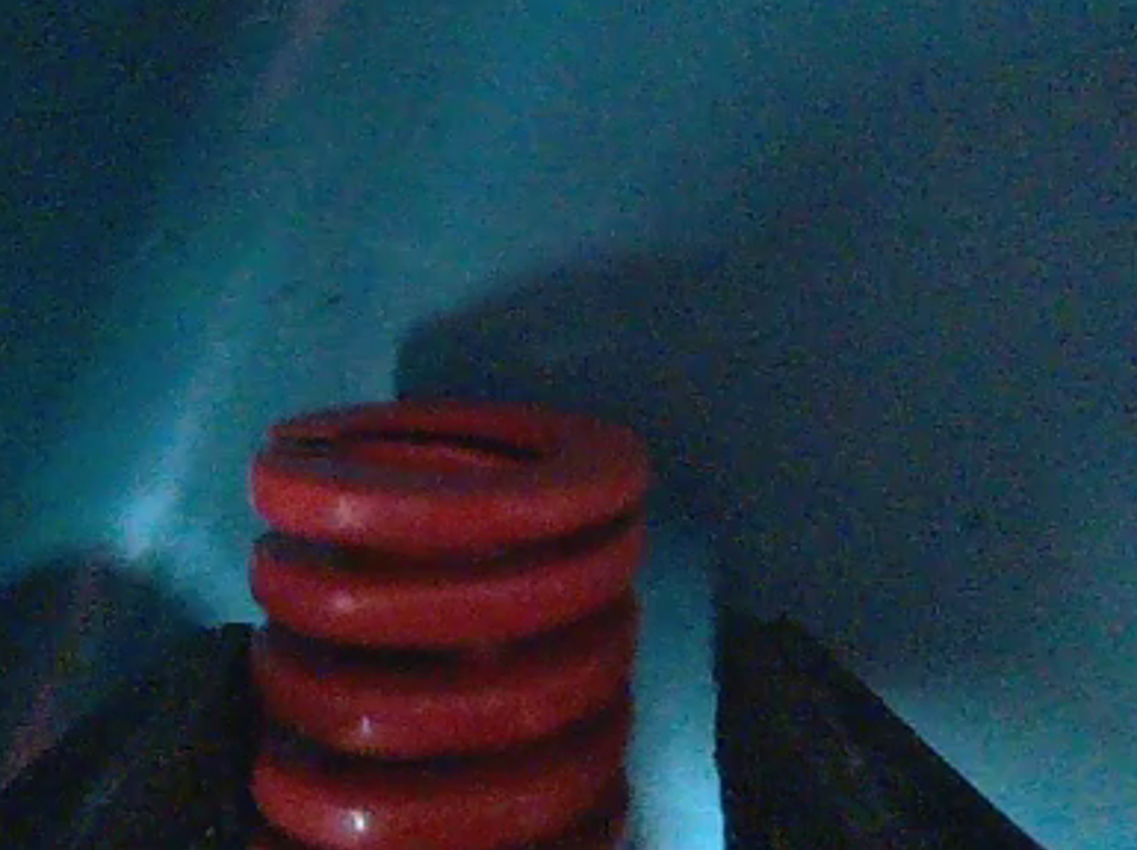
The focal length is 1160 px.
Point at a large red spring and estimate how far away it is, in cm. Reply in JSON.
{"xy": [447, 562], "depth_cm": 8.0}
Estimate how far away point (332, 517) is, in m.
0.079
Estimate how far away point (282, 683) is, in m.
0.080
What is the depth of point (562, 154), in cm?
9.8
